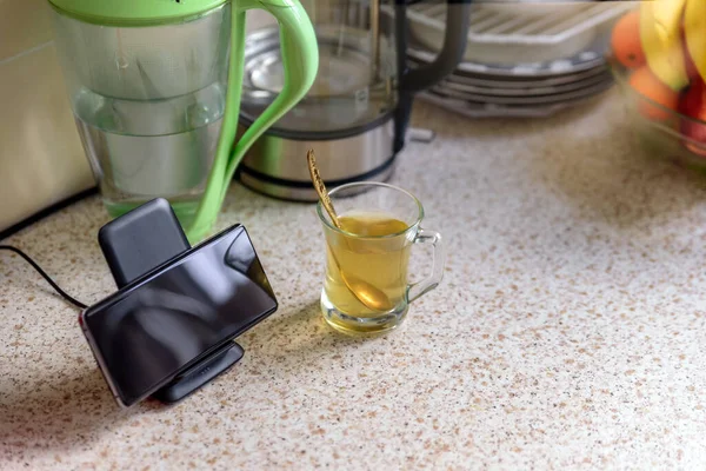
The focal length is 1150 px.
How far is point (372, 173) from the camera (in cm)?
105.8
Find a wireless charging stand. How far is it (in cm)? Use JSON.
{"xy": [145, 254], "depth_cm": 83.7}
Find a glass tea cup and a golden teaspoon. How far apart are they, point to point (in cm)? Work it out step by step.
Glass tea cup: at (373, 257), depth ≈ 86.5 cm
Golden teaspoon: at (350, 280), depth ≈ 88.3 cm
Gap in the image plane ≈ 2.5 cm
Depth gap = 88.3 − 86.5 = 1.8 cm
Distance = √(gap in the image plane² + depth gap²) = √(2.5² + 1.8²) = 3.1 cm
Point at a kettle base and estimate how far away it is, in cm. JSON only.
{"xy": [332, 159], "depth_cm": 102.1}
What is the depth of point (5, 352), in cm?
87.3
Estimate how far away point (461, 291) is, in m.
0.95
